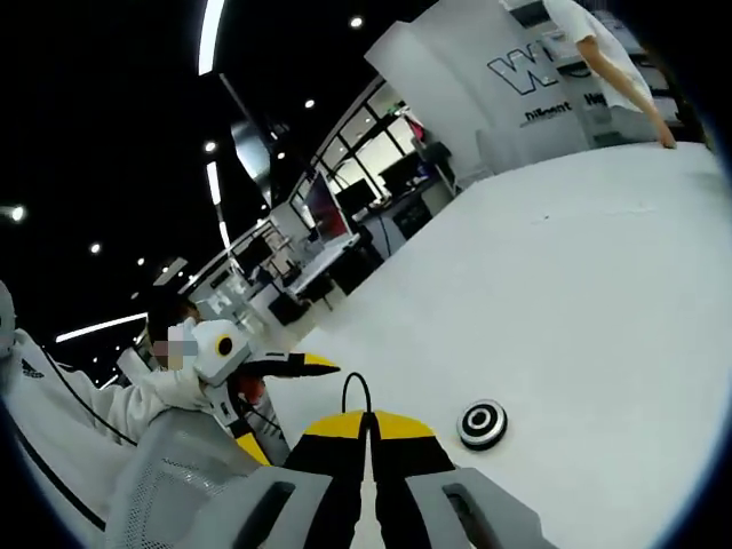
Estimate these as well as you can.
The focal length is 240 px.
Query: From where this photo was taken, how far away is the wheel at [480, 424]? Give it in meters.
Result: about 0.157m
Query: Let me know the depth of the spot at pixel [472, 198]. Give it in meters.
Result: about 0.787m
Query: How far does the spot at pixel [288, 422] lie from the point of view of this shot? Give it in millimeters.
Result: about 337mm
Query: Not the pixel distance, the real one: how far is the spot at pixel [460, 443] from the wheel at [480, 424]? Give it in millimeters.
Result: about 32mm
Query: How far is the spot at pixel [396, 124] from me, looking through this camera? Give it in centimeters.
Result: about 280.9cm
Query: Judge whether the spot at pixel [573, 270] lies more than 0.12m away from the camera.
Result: yes
